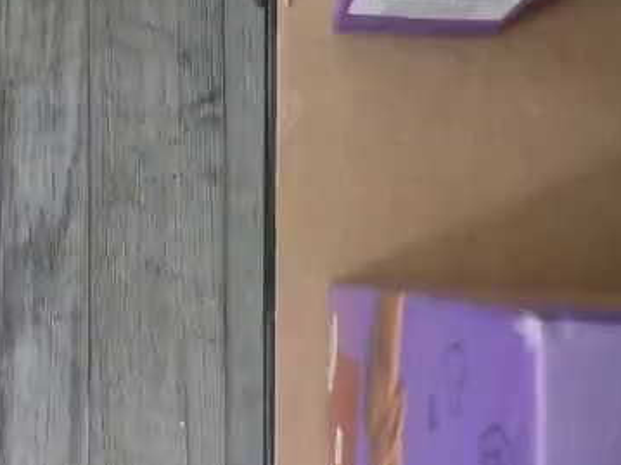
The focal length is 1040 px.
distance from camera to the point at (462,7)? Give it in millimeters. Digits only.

271

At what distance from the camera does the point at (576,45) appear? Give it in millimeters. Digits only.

304

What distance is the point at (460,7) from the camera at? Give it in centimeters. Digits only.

27.1

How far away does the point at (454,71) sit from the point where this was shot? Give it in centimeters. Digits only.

30.3

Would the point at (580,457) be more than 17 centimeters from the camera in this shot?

No

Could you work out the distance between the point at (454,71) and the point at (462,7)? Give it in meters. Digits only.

0.034

